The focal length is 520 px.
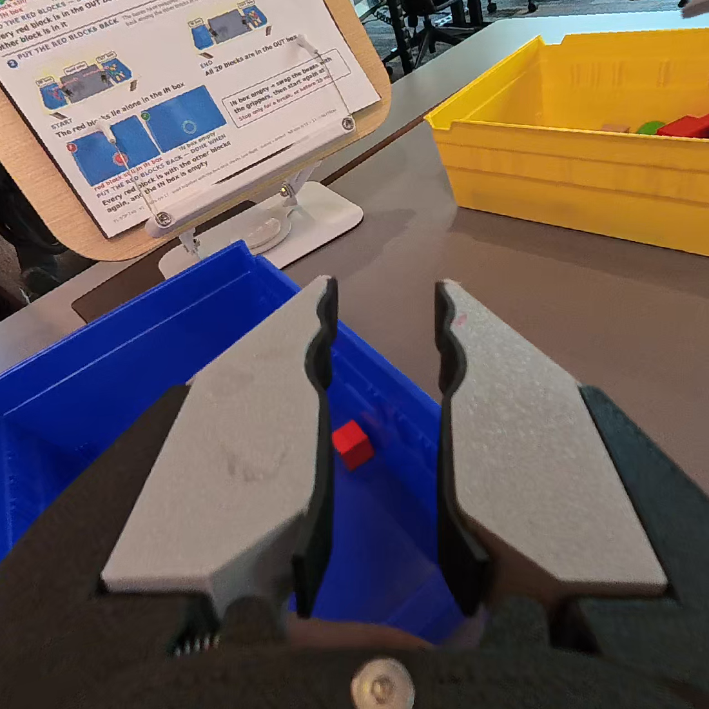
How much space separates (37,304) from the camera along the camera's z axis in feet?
2.190

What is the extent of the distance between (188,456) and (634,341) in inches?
13.93

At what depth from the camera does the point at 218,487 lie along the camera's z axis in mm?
77

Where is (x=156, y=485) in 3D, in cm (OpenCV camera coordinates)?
(-2.8, 1.9, 7.8)

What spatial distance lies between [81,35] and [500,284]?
39.8cm

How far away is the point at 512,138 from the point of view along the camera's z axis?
0.428m

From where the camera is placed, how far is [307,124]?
47.8cm

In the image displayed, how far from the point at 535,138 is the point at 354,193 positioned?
0.271 meters

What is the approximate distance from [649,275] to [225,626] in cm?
42.5

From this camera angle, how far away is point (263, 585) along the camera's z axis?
0.232 feet

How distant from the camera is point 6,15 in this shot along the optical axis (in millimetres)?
406

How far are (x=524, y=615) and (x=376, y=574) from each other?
25.8 centimetres

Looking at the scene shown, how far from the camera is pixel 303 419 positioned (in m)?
0.088

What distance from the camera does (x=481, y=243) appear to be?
19.25 inches

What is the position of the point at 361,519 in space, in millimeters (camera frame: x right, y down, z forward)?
(6, 101, 326)

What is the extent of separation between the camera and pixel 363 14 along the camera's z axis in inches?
38.13

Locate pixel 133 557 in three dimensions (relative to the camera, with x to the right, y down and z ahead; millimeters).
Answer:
(-28, 26, 69)
